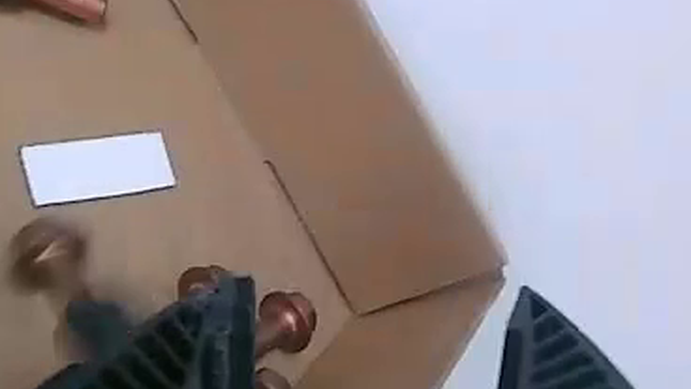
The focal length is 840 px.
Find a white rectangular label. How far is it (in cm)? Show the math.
Position in the image: (96, 171)
Opposite edges: (94, 138), (102, 200)
Size in the image = sqrt((102 - 94)**2 + (200 - 138)**2) = 63 px
Real size ~ 1.9 cm
Distance = focal length * real size / size in the image = 840 * 1.9 / 63 = 25.3 cm
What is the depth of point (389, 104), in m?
0.27
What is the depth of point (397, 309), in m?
0.29
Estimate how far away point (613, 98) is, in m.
0.27
